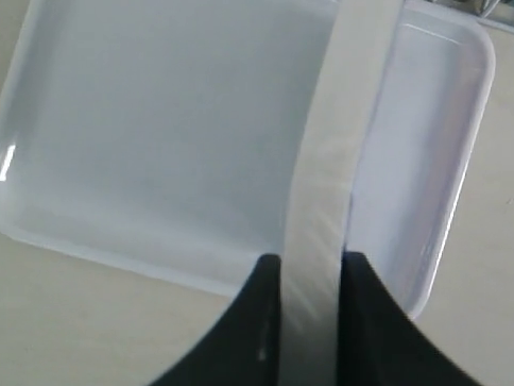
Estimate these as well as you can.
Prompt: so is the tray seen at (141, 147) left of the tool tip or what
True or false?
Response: true

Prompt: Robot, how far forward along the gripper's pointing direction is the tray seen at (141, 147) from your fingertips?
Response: 174 millimetres

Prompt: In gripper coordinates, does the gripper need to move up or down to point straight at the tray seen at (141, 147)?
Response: down

